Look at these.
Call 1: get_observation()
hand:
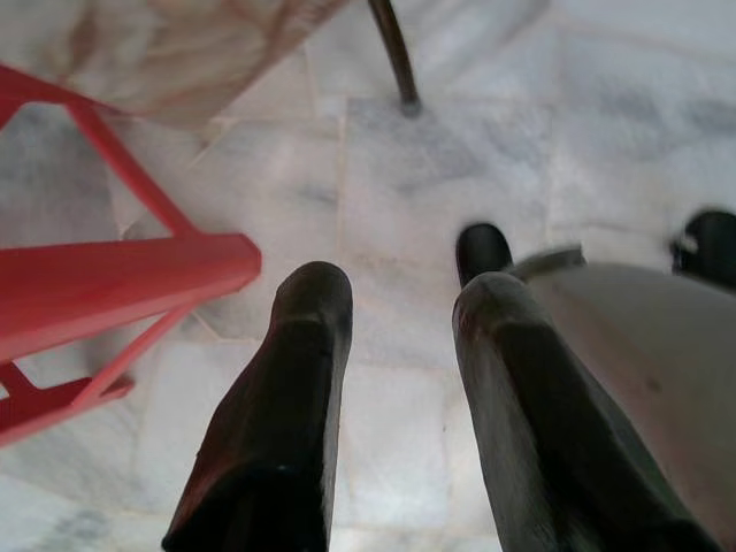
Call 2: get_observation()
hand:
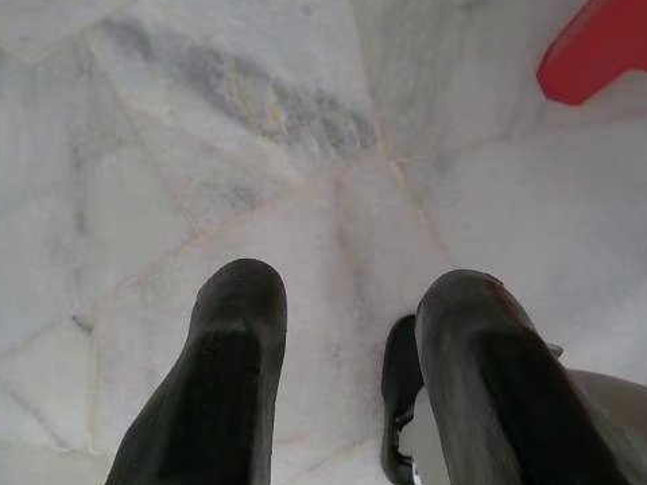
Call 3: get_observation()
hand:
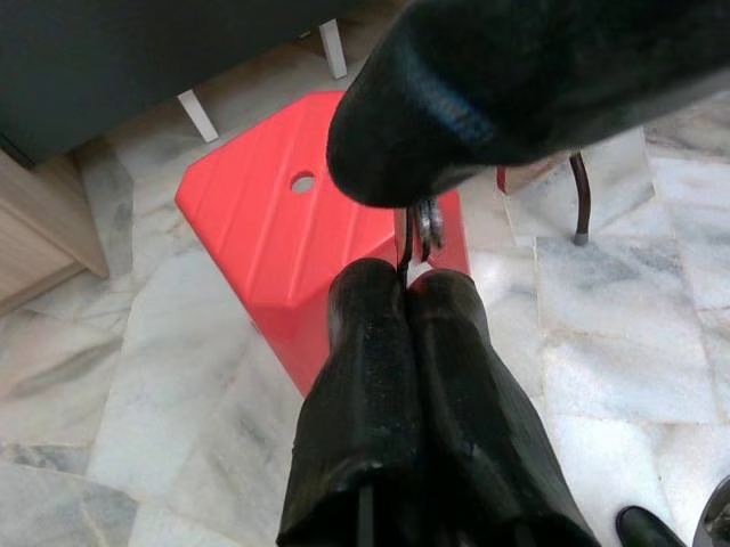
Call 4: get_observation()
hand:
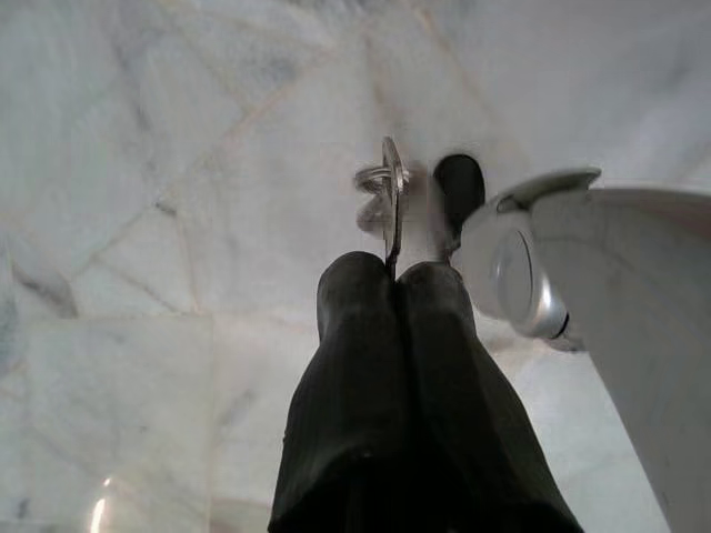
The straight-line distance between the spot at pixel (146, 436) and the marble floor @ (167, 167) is 44.5 cm.
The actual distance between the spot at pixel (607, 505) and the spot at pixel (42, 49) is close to 105.7 cm.
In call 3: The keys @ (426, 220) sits 7.9 cm from the camera.
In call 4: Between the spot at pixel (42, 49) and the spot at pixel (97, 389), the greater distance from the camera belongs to the spot at pixel (97, 389).
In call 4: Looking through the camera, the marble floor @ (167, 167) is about 64.1 cm away.
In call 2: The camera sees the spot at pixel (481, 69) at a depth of 68.2 cm.
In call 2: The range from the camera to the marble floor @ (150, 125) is 70.1 cm.
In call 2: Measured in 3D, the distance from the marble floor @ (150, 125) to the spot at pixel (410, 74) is 33.3 cm.
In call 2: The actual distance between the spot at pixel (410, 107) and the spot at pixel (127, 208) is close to 37.5 cm.
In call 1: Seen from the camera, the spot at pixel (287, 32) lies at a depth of 35.0 cm.
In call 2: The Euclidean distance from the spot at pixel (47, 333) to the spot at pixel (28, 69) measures 35.0 cm.
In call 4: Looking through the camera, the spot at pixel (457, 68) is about 57.7 cm away.
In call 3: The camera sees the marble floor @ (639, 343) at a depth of 82.6 cm.
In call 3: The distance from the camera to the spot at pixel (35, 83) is 87.6 cm.
